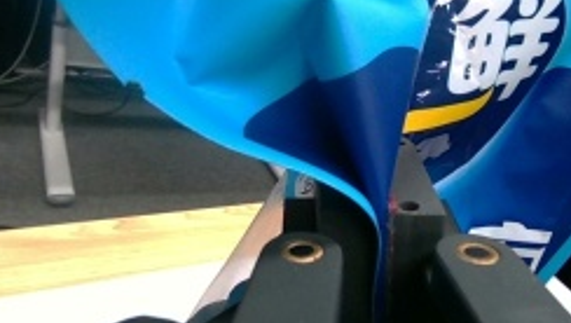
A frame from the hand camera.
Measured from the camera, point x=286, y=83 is 83 mm away.
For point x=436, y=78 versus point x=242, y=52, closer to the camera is point x=242, y=52.
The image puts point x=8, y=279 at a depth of 421 mm.
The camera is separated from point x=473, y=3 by 116 mm.
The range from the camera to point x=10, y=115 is 1689 mm.
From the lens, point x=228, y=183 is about 1725 mm away.
